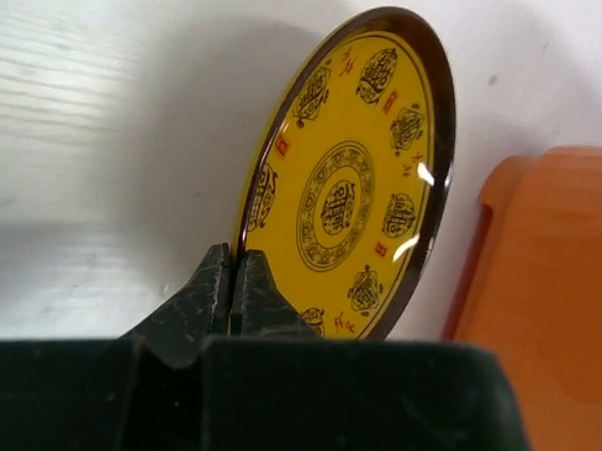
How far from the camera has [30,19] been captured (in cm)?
13.2

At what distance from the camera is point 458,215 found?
1.055ft

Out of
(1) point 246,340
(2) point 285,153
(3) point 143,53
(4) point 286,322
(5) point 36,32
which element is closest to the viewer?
(1) point 246,340

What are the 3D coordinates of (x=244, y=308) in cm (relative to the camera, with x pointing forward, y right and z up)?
(9.5, -1.1, -1.6)

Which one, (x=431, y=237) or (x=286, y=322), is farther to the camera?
(x=431, y=237)

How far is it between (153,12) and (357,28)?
71mm

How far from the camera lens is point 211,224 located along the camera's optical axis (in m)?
0.20

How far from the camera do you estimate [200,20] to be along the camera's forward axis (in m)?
0.17

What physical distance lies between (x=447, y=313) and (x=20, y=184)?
278 mm

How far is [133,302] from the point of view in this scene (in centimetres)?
17.7

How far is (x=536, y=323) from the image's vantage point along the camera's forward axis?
11.37 inches

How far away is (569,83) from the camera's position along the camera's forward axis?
389mm

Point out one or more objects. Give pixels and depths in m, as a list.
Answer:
- orange plastic bin [569,275]: 0.280 m
- yellow-patterned plate [347,182]: 0.219 m

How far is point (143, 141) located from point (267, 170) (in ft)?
0.15

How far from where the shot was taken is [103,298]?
6.63 inches

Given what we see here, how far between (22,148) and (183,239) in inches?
2.66

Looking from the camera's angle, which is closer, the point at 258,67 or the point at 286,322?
the point at 286,322

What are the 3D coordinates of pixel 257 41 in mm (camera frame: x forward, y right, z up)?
(193, -18, 75)
